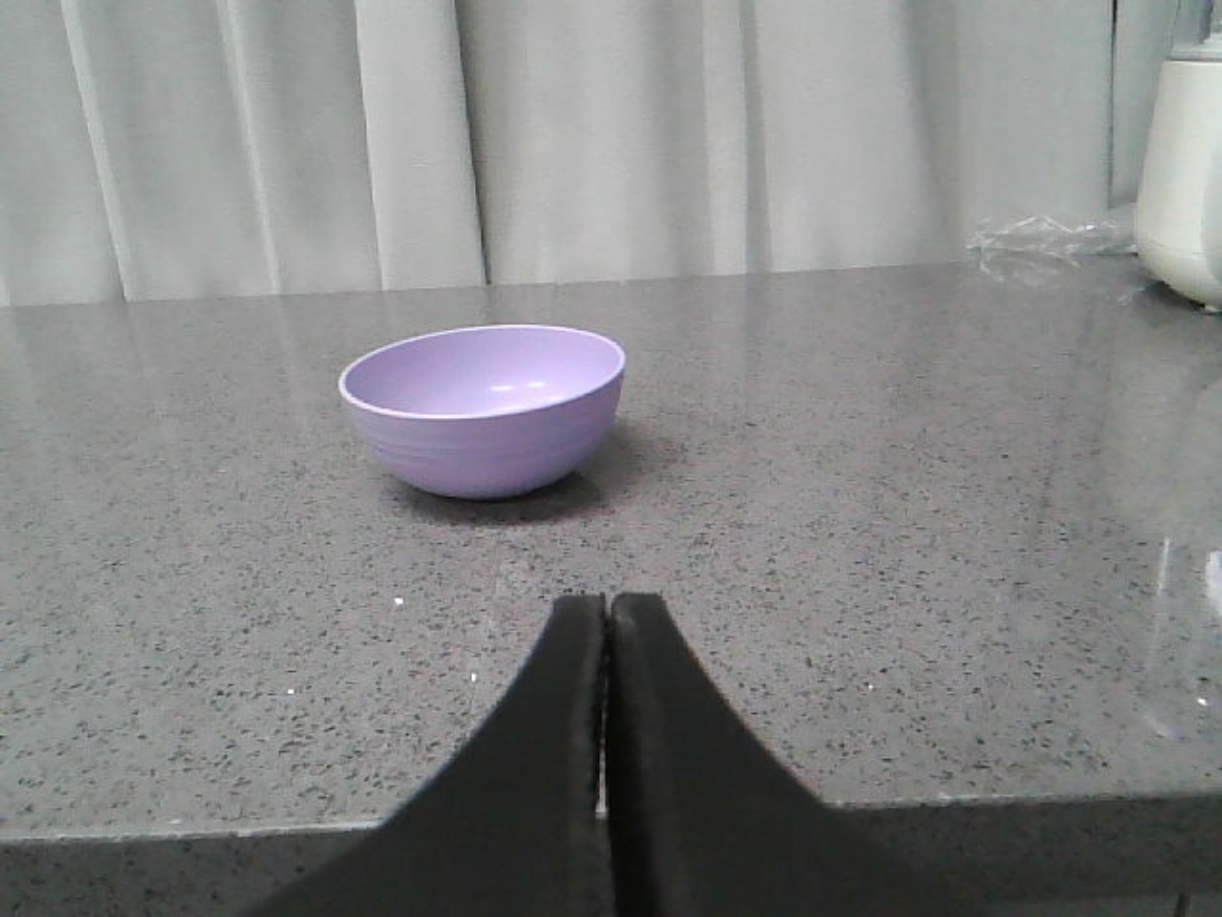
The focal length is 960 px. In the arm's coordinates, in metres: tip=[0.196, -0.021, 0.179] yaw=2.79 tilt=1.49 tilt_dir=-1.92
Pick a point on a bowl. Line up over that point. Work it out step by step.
Bowl: pixel (440, 428)
Spot straight below the gripper: below the picture
Gap right in the picture ~ -0.072 m
Gap up in the picture ~ 0.256 m
Picture right, in the arm's axes = (cos(yaw), sin(yaw)) = (cos(2.79), sin(2.79)) = (-0.939, 0.344)
Picture up, in the arm's axes = (-sin(yaw), cos(yaw)) = (-0.344, -0.939)
Move = gap right * picture right + gap up * picture up = -0.072 * (-0.939, 0.344) + 0.256 * (-0.344, -0.939) = (-0.020, -0.265) m
Goal = tip + move = (0.196, -0.021) + (-0.020, -0.265) = (0.176, -0.286) m
Length of the move = sqrt((-0.020)**2 + (-0.265)**2) = 0.266 m
Lined up to begin with (within 0.02 m)? 0.266 >= 0.02, so no
